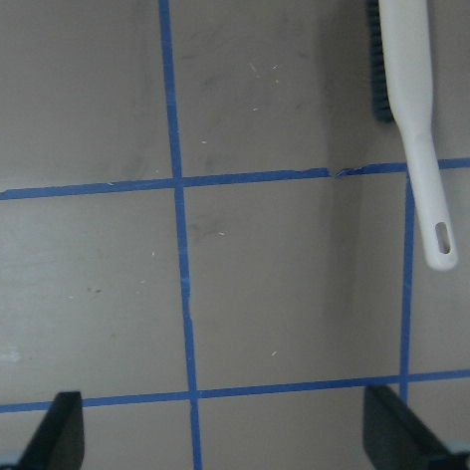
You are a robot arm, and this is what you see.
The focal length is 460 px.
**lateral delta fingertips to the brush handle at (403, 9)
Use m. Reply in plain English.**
The left-right offset of the brush handle at (403, 9) with respect to the end effector is 0.169 m right.

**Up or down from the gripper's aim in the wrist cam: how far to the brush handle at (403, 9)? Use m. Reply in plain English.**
In the gripper's own frame, the brush handle at (403, 9)'s up/down displacement from the approach line is 0.220 m up.

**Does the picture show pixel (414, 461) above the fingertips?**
No.

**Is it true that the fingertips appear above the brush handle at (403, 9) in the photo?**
No.

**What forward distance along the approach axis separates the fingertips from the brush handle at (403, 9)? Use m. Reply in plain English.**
For the fingertips to be even with the brush handle at (403, 9), the arm must advance 0.251 m.

